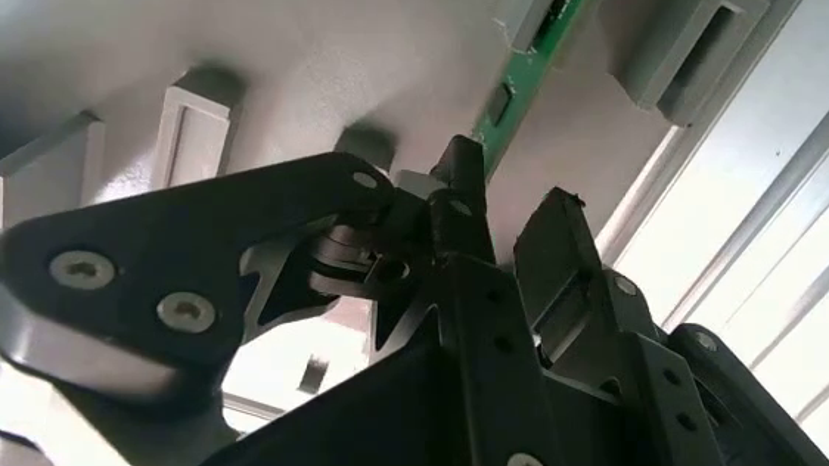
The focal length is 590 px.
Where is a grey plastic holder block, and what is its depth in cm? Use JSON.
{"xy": [694, 40], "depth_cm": 14.1}
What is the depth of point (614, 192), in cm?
18.9
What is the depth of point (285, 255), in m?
0.098
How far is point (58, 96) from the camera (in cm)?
17.3
